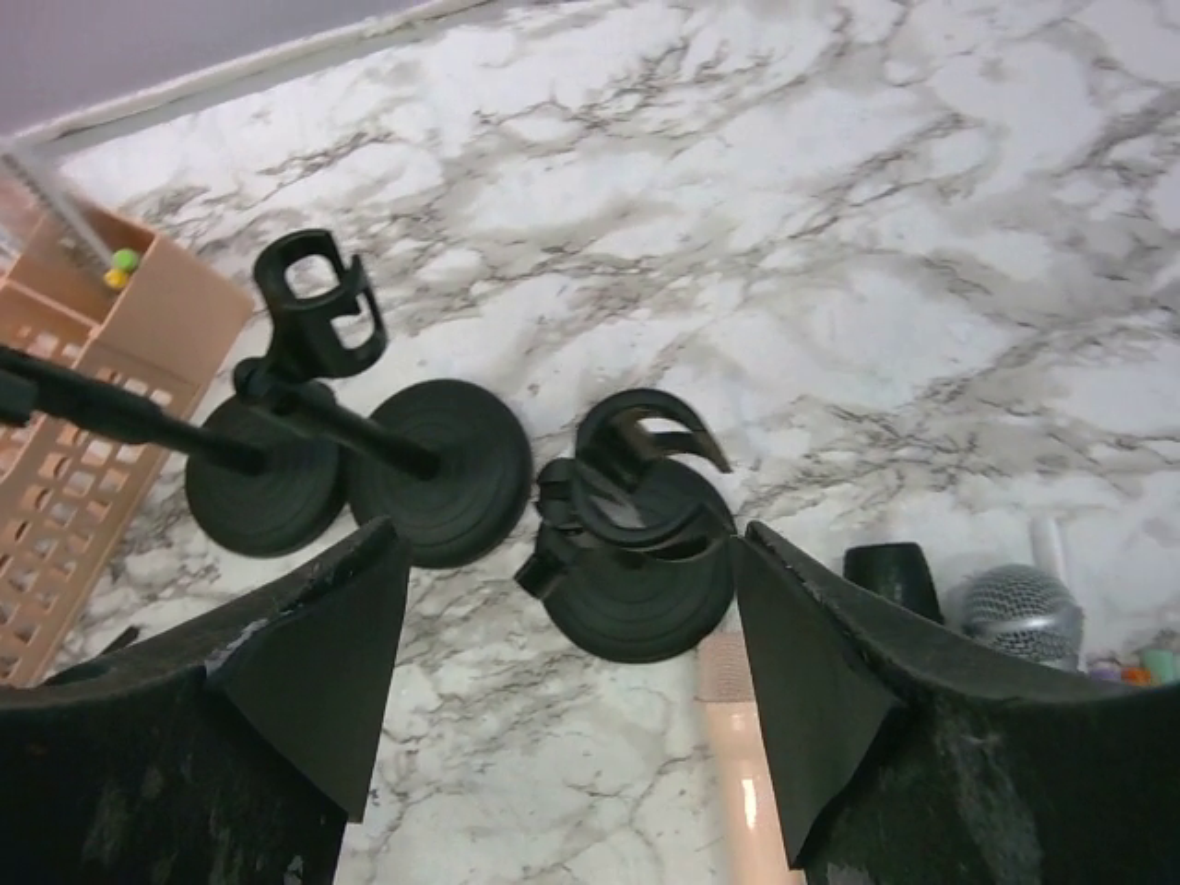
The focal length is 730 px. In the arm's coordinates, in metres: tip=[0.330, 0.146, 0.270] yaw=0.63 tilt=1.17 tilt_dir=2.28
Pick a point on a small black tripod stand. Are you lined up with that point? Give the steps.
Small black tripod stand: pixel (629, 566)
Spot straight below the gripper: (679, 616)
Offset right in the picture ≈ -0.025 m
Offset up in the picture ≈ 0.025 m
Picture right, in the arm's axes = (cos(yaw), sin(yaw)) = (cos(0.63), sin(0.63)) = (0.808, 0.589)
Picture up, in the arm's axes = (-sin(yaw), cos(yaw)) = (-0.589, 0.808)
Move = offset right × picture right + offset up × picture up = -0.025 × (0.808, 0.589) + 0.025 × (-0.589, 0.808) = (-0.035, 0.005) m
Target = tip + move = (0.330, 0.146) + (-0.035, 0.005) = (0.295, 0.151) m
Distance to move = √((-0.035)² + 0.005²) = 0.035 m
Lined up (within 0.02 m)? 0.035 ≥ 0.02, so no
